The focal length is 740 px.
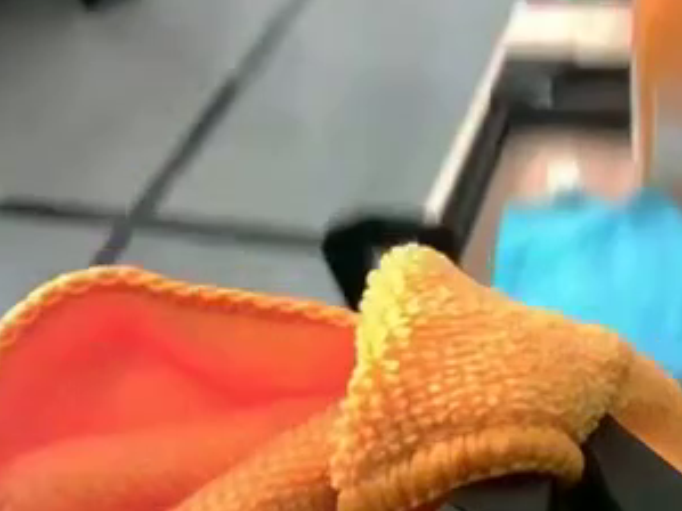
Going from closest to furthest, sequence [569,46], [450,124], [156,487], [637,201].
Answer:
[156,487] < [637,201] < [569,46] < [450,124]

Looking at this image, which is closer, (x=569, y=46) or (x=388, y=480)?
(x=388, y=480)

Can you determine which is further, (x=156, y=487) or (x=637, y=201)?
(x=637, y=201)

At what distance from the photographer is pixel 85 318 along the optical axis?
0.127m

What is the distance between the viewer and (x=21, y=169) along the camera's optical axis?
2.561 meters

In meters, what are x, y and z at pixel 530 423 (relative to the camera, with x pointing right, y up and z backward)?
(0.023, -0.020, -0.085)

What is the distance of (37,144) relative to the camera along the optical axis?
2646 mm

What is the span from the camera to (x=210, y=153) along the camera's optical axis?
2.314 m

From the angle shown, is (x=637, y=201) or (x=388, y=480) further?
(x=637, y=201)

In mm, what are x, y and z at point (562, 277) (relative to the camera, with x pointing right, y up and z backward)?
(129, -12, -420)

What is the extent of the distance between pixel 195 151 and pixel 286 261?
0.631 metres

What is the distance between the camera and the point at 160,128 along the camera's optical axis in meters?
2.486

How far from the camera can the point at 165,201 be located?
221.9cm

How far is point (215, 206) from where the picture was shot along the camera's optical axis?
2.132 metres

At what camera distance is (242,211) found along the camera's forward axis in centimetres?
207.9

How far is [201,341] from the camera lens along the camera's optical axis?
0.412 feet

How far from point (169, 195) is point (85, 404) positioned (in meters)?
2.156

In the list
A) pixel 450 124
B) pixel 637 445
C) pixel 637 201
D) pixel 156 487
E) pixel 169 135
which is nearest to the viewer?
pixel 637 445

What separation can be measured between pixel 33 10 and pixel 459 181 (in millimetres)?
3237

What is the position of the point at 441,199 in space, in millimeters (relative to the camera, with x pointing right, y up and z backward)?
(74, 40, -537)

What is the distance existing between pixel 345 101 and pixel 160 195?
59.1cm

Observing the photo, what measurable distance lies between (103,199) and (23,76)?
0.949m

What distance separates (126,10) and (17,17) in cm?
52.7
